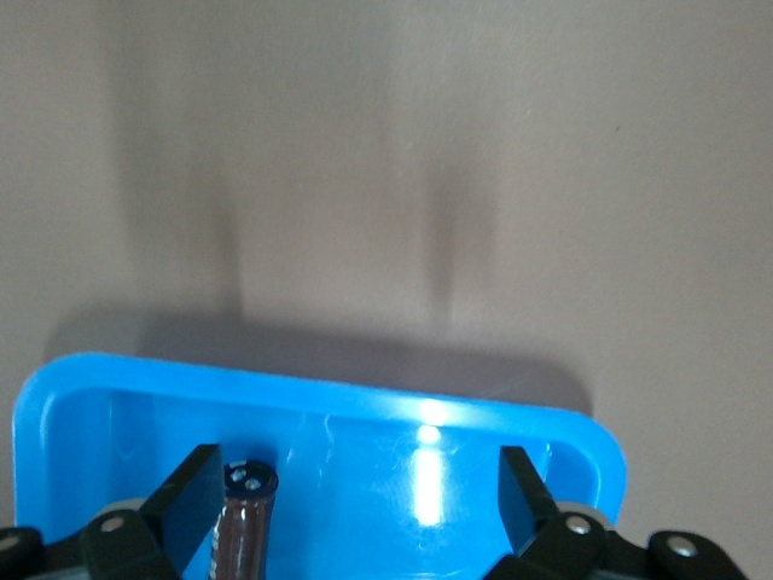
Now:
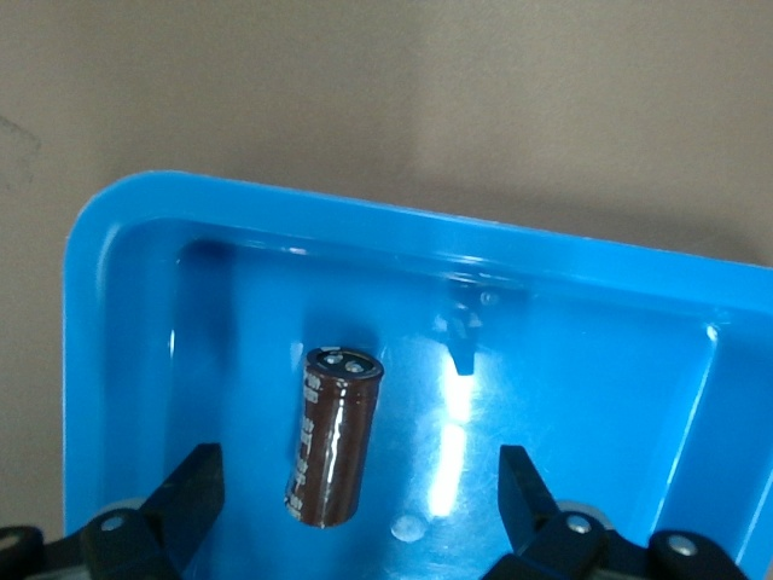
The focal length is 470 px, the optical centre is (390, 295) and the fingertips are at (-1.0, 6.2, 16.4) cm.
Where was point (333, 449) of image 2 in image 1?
[238, 551]
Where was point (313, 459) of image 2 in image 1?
[221, 560]
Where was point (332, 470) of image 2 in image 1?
[239, 568]
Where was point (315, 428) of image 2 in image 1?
[221, 535]
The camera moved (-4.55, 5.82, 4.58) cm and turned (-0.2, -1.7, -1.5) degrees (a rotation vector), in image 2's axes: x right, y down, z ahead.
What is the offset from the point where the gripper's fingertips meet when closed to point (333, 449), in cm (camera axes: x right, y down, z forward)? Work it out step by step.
Same point in image 1: (238, 551)
Lens distortion: small
Without the rotation = (238, 551) rotated by (0.2, 1.7, 1.5) degrees = (247, 543)
Parallax in y = 543 − 449 = 94 px
Pixels from centre = 543 − 295 = 248 px
Depth = (focal length × move down − pixels from centre × move ahead) / parallax = (470 × 5.82 − 248 × 4.58) / 94 = (2735.4 − 1135.84) / 94 = 1599.56 / 94 = 17.0 cm
Right of the camera = (x − centre x) × depth / focal length = (333 − 390) × 17.0 / 470 = -2.1 cm
Down from the camera = (y − centre y) × depth / focal length = (449 − 295) × 17.0 / 470 = 5.6 cm
Offset = (right, down, depth) − fingertips = (-2.1, 5.6, 17.0) − (-1.0, 6.2, 16.4) = (-1.1, -0.6, 0.6) cm
Between the fingers? maybe
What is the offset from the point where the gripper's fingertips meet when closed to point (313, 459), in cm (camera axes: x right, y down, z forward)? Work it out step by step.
Same point in image 1: (221, 560)
Lens distortion: small
Without the rotation = (221, 560) rotated by (0.2, 1.7, 1.5) degrees = (230, 551)
Parallax in y = 551 − 459 = 92 px
Pixels from centre = 551 − 295 = 256 px
Depth = (focal length × move down − pixels from centre × move ahead) / parallax = (470 × 5.82 − 256 × 4.58) / 92 = (2735.4 − 1172.48) / 92 = 1562.92 / 92 = 17.0 cm
Right of the camera = (x − centre x) × depth / focal length = (313 − 390) × 17.0 / 470 = -2.8 cm
Down from the camera = (y − centre y) × depth / focal length = (459 − 295) × 17.0 / 470 = 5.9 cm
Offset = (right, down, depth) − fingertips = (-2.8, 5.9, 17.0) − (-1.0, 6.2, 16.4) = (-1.8, -0.3, 0.6) cm
Between the fingers? maybe
